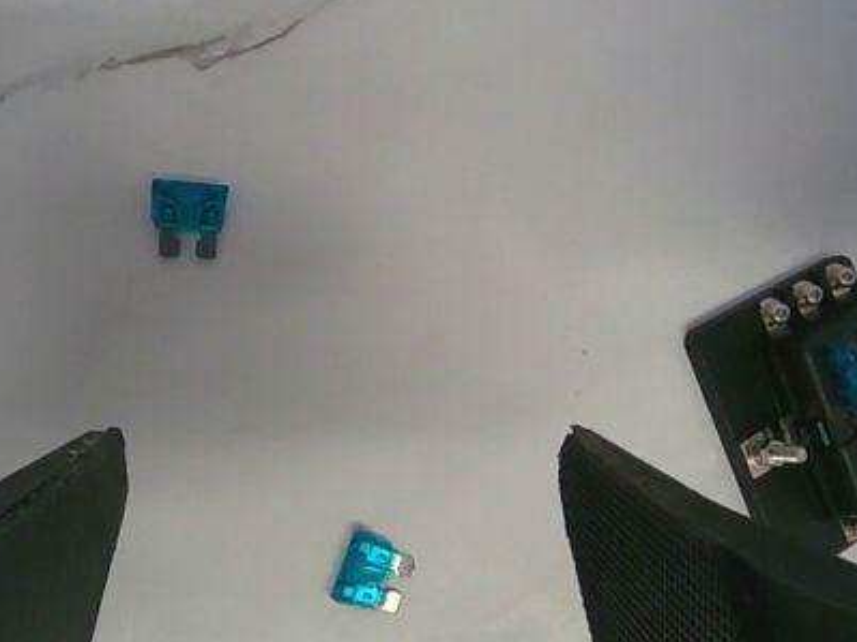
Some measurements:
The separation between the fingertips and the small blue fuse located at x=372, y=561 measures 8.1 cm.
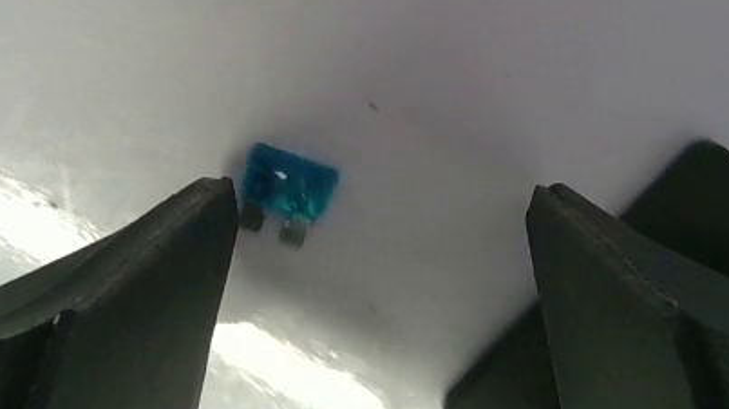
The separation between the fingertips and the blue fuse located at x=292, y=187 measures 1.6 cm.
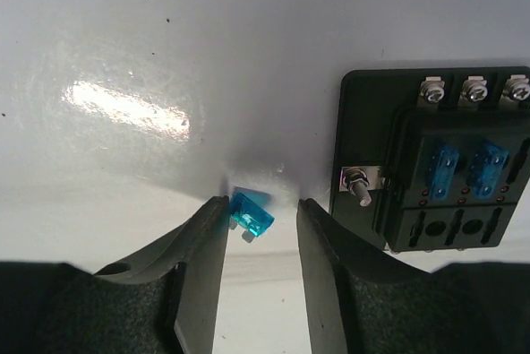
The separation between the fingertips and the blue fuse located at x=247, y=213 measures 0.5 cm.
